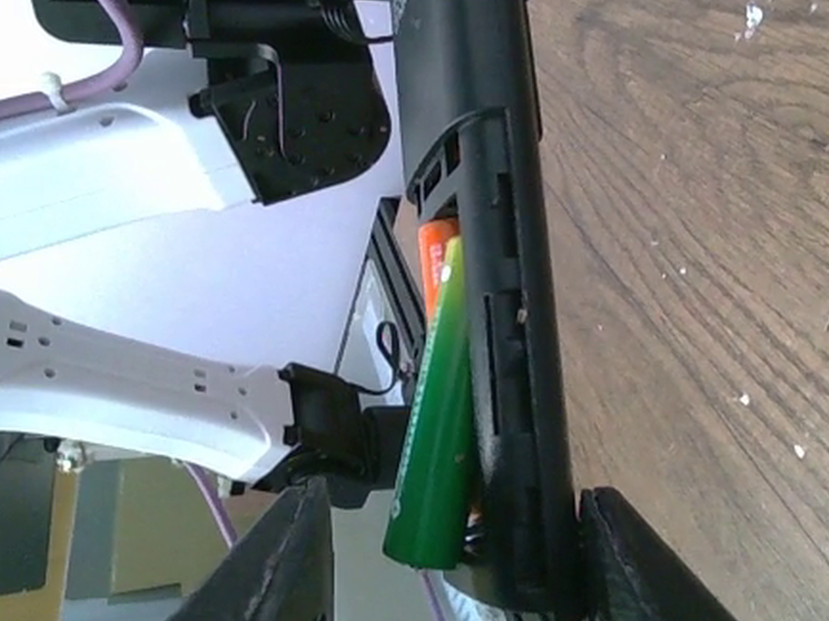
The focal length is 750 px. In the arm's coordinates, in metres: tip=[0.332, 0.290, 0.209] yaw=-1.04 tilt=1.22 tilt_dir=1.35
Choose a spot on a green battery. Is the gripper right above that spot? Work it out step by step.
Green battery: at (426, 524)
Where the gripper would land: (480, 530)
Gap right in the image ~ 0.001 m
Gap up in the image ~ 0.001 m
Image right, in the arm's axes = (cos(yaw), sin(yaw)) = (cos(-1.04), sin(-1.04)) = (0.506, -0.862)
Image up, in the arm's axes = (-sin(yaw), cos(yaw)) = (0.862, 0.506)
Move = gap right * image right + gap up * image up = 0.001 * (0.506, -0.862) + 0.001 * (0.862, 0.506) = (0.001, 0.000) m
Target = tip + move = (0.332, 0.290) + (0.001, 0.000) = (0.333, 0.290) m
Length of the move = sqrt(0.001**2 + 0.000**2) = 0.001 m
Lined up (within 0.02 m)? 0.001 < 0.02, so yes
